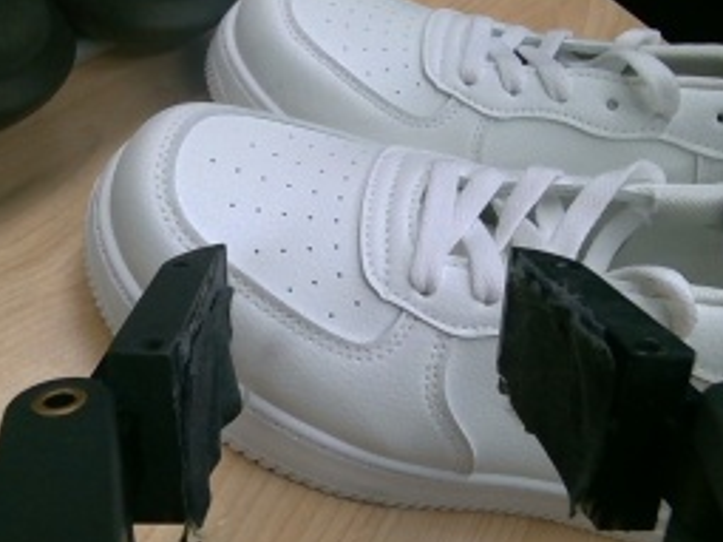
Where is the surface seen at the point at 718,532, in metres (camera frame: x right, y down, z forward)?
(0.039, 0.029, 0.070)

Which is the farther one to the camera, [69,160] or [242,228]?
[69,160]

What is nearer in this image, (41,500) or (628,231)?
(41,500)

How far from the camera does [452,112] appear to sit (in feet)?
0.730

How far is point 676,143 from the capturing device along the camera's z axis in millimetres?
212

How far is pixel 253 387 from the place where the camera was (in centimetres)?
16.2

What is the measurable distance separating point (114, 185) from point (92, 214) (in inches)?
0.49

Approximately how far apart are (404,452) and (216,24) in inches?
7.27

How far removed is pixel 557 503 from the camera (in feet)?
0.624

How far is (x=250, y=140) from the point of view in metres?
0.177

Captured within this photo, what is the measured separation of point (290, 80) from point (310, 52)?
0.48 inches

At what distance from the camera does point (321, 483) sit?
18.1cm

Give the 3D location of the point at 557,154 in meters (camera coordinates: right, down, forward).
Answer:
(0.067, -0.040, 0.221)

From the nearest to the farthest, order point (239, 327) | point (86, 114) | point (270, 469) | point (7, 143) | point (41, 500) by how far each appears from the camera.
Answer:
point (41, 500) → point (239, 327) → point (270, 469) → point (7, 143) → point (86, 114)

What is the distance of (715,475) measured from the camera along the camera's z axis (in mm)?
68

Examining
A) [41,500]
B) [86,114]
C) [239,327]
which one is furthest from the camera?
[86,114]

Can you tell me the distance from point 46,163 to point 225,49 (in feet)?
0.255

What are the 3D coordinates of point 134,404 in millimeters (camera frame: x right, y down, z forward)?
(-27, 16, 71)

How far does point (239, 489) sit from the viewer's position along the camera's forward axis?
0.591 feet

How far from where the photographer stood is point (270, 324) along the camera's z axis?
6.21 inches

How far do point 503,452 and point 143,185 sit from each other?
0.399 ft

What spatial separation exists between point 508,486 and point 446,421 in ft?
0.109

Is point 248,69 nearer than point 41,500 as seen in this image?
No
